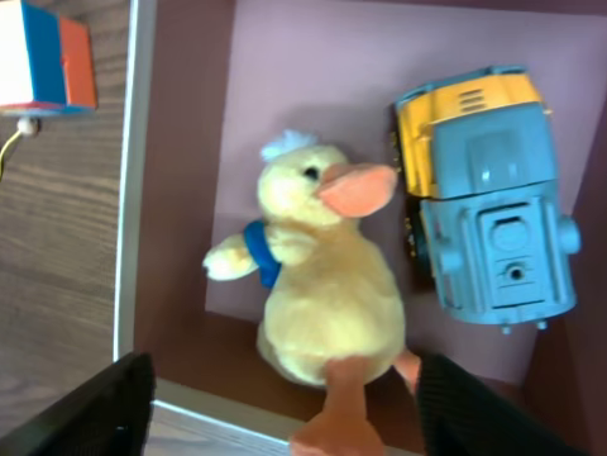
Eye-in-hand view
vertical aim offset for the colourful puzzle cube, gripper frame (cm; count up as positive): 7
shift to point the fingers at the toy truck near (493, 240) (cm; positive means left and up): (-8, 1)
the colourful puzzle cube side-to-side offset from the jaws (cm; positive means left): 13
